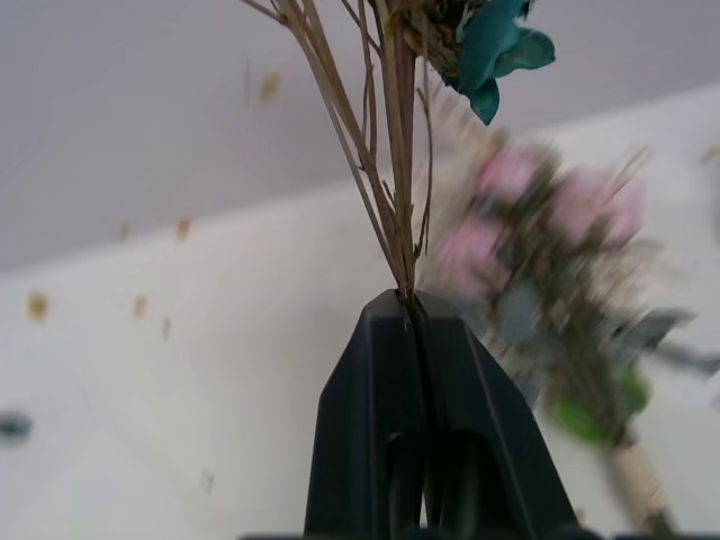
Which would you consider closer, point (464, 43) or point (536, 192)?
point (464, 43)

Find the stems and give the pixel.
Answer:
[396,170]

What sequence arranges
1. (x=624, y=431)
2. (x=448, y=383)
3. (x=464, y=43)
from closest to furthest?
(x=448, y=383) < (x=464, y=43) < (x=624, y=431)

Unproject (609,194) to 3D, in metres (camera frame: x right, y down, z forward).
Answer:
(0.121, -0.038, 0.214)

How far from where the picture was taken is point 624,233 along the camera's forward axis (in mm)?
213

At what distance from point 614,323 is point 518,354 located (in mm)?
56

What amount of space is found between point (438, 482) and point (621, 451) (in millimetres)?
189

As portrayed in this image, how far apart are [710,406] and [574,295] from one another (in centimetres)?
9.0

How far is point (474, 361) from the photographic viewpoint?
2.78 inches

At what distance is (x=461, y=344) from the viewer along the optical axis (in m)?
0.073

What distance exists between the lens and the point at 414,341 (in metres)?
0.074

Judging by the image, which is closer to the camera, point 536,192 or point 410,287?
point 410,287

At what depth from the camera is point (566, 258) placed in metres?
0.219

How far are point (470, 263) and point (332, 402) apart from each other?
0.534 feet

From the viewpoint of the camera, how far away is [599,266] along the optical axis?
237mm

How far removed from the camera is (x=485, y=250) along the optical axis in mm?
214

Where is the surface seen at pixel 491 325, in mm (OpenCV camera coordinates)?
(66, 27, 222)

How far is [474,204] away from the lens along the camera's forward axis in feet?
0.707
